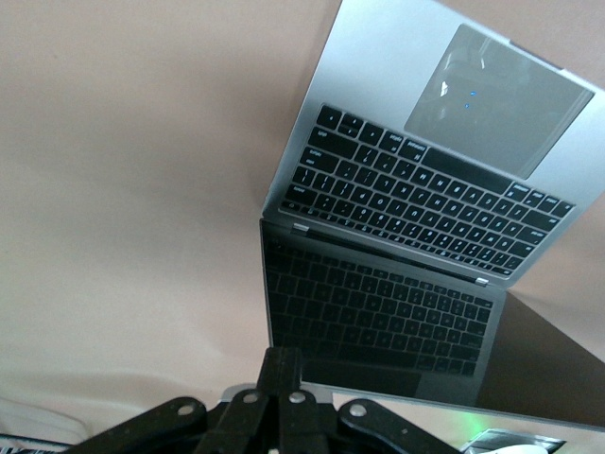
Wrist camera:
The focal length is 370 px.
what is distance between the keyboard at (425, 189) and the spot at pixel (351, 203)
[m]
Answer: 0.07 m
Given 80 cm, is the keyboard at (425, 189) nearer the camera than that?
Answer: Yes
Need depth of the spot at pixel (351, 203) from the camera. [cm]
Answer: 34 cm
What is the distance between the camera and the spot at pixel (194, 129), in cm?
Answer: 29 cm
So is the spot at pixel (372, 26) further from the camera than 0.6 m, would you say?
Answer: No
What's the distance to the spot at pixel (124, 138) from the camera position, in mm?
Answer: 294 mm
